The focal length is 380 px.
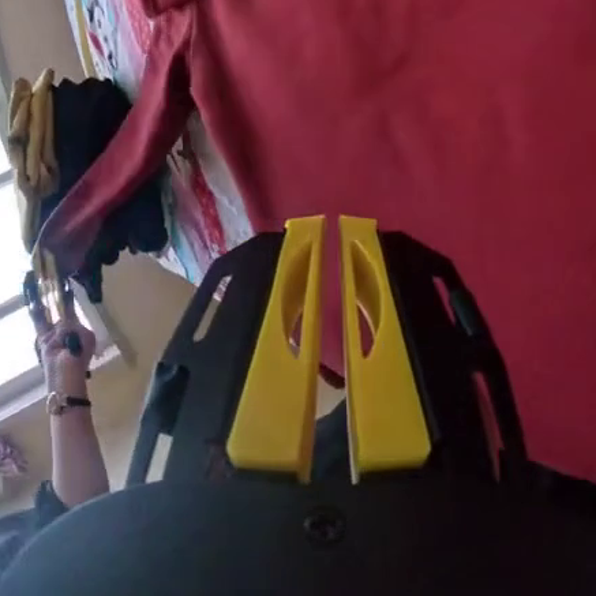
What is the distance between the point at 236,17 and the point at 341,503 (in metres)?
0.332

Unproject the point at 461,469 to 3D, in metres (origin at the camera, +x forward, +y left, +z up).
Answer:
(0.061, -0.028, -0.031)

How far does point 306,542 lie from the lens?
0.049 meters

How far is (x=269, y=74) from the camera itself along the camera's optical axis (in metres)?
0.263

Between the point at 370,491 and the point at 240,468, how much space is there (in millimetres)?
23

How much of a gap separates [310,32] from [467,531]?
0.267 metres

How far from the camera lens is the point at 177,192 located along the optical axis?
2.108 ft

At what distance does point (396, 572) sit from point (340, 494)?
14mm

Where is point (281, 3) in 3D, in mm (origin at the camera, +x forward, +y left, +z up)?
(218, 15, 205)

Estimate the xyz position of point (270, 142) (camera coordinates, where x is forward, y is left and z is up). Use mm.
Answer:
(304, 24, 129)

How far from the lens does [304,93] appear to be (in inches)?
9.66

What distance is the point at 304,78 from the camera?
0.781 feet

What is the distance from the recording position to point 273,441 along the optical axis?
67 mm

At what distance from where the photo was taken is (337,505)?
0.173 ft

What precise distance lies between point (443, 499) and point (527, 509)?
1.4 centimetres

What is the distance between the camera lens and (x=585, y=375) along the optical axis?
0.169m

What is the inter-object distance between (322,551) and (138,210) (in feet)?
2.579

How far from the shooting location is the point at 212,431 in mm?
69
